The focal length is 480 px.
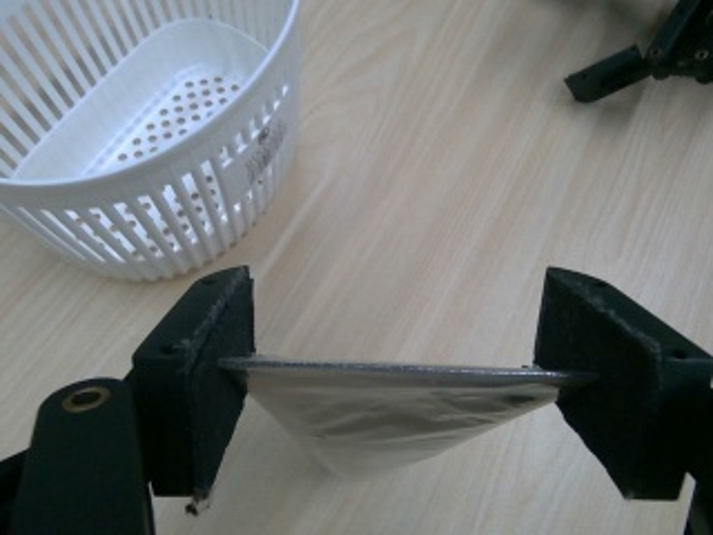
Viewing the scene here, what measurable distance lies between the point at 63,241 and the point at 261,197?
0.282 feet

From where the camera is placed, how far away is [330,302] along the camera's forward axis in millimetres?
241

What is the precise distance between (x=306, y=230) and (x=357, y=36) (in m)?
0.143

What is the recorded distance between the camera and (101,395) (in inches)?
2.67

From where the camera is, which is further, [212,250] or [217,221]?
[212,250]

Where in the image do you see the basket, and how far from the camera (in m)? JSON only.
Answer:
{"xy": [217, 210], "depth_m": 0.200}

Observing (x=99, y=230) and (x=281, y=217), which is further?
(x=281, y=217)

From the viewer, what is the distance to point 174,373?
0.068m

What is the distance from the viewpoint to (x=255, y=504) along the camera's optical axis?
204 millimetres

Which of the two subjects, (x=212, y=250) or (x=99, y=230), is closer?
(x=99, y=230)

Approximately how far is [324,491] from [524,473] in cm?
9.0

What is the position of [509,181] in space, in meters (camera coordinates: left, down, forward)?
(-0.087, -0.049, 0.277)

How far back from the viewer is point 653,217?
0.275 m

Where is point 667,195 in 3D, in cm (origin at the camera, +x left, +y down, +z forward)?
(-18.1, -4.2, 28.1)

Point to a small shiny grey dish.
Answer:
(384, 420)

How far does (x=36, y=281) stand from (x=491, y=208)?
9.36 inches

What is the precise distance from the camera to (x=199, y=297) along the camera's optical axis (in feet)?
0.284

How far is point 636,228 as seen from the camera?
0.889 ft

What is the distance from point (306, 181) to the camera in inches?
10.47
